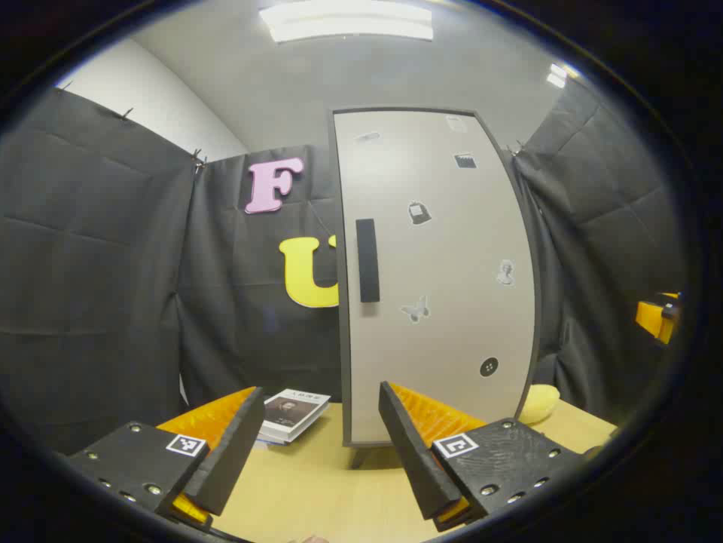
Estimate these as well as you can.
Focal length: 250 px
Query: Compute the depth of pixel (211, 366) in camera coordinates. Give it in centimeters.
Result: 88.2
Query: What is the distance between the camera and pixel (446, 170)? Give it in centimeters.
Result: 41.0
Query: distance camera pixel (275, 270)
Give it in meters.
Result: 0.995
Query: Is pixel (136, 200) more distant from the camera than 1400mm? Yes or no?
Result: No.
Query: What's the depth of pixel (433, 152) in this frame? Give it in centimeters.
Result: 42.0
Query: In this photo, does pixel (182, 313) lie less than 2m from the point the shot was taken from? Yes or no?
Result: Yes.
